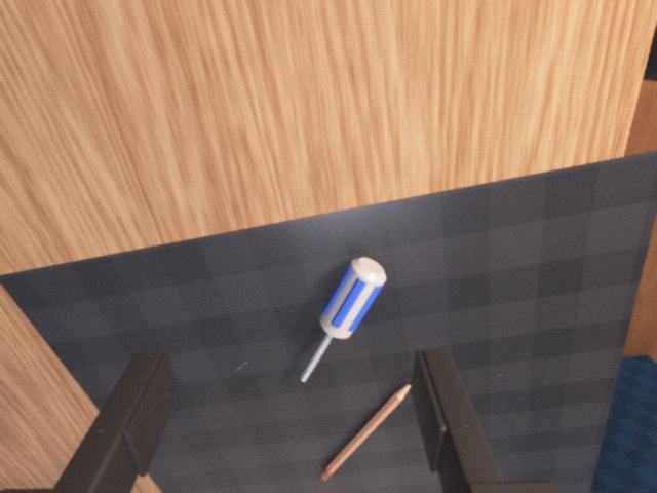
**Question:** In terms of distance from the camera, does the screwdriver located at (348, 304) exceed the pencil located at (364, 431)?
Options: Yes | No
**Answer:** No

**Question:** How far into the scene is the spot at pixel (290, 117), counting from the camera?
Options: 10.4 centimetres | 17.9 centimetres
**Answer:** 17.9 centimetres

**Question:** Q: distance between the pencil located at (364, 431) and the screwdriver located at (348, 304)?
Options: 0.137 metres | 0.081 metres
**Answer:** 0.137 metres

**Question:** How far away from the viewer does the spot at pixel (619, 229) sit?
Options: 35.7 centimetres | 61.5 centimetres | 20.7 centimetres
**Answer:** 20.7 centimetres

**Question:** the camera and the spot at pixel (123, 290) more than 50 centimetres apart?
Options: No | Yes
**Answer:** No

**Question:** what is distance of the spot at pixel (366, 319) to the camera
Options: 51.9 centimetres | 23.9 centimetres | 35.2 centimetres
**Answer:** 23.9 centimetres

